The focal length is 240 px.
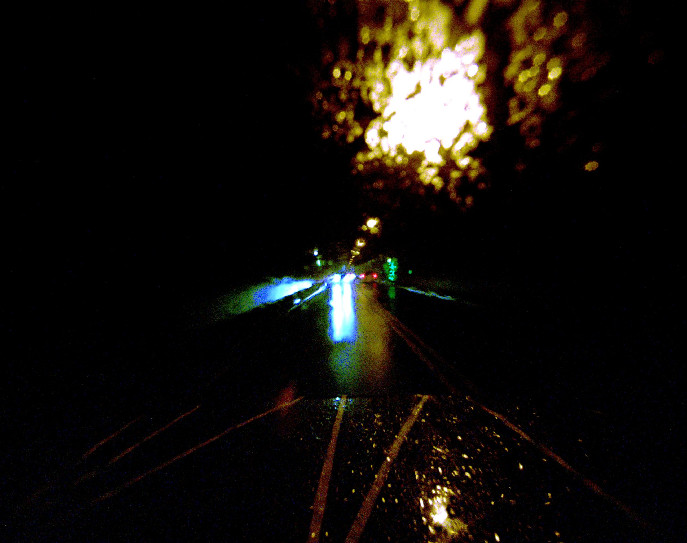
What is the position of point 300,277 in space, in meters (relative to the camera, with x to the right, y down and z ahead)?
(-3.76, 0.27, 20.58)

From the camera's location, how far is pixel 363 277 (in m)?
32.5

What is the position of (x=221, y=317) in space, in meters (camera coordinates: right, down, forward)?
(-3.56, 1.25, 6.99)

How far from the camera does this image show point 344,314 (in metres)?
9.62

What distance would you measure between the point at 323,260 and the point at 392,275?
469 inches

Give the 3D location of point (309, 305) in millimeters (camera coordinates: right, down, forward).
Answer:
(-1823, 1646, 12573)

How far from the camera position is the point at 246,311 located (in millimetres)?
8697

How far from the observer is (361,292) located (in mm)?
20686

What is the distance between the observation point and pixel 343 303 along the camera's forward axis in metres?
13.2

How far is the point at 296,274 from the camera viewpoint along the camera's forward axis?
18.2 metres

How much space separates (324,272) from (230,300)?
1372 inches

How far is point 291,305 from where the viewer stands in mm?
11768

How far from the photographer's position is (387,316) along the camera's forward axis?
9067mm

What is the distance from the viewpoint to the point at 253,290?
970cm
